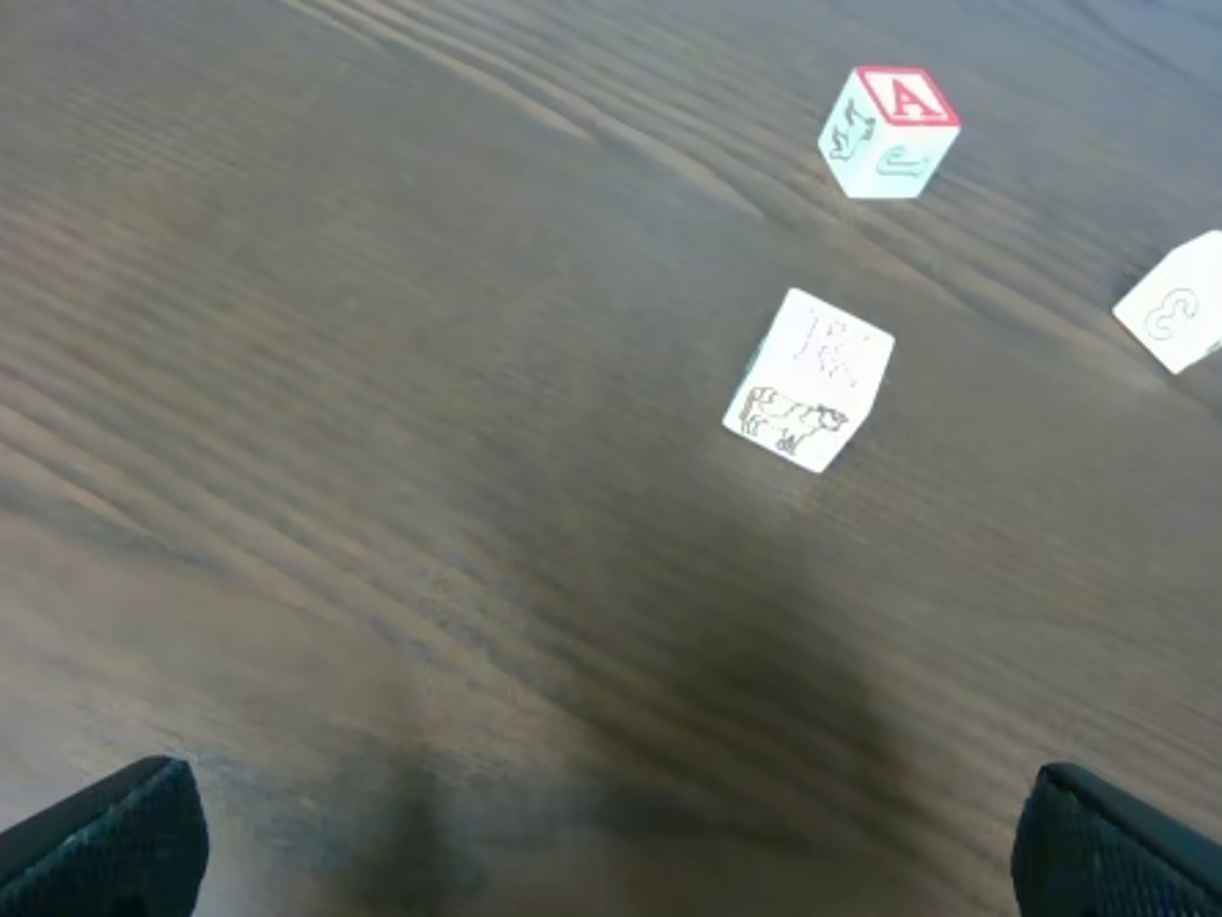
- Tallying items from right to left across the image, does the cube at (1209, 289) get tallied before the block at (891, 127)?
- yes
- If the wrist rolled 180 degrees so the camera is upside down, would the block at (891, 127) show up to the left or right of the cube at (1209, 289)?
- right
